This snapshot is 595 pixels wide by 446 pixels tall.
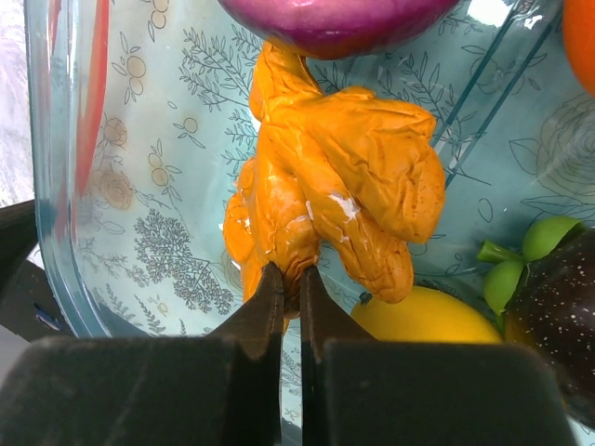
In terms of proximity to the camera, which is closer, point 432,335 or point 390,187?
point 390,187

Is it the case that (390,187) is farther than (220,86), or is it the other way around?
(220,86)

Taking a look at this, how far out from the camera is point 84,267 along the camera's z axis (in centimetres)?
28.8

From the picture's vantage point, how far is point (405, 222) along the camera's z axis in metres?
0.090

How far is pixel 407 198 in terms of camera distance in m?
0.088

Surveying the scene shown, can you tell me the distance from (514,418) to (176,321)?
0.867 ft

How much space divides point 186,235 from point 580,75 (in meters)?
0.201

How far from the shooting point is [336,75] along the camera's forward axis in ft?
0.508

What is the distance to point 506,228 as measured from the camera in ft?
0.494

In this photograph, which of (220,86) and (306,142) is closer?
(306,142)

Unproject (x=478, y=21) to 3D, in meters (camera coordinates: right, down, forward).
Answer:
(0.064, -0.073, 0.128)

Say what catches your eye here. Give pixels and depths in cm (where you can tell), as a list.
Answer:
- lemon (423, 321): 13.3 cm
- purple onion (336, 23): 9.0 cm
- clear blue tray (55, 232)

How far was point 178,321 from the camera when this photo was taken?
0.265 m

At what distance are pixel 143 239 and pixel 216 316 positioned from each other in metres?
0.071

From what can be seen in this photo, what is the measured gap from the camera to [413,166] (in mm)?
88

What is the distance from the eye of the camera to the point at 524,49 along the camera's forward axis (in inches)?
4.95

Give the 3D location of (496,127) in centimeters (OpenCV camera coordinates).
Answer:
(7.6, -3.8, 13.8)

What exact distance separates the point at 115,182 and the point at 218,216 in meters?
0.080
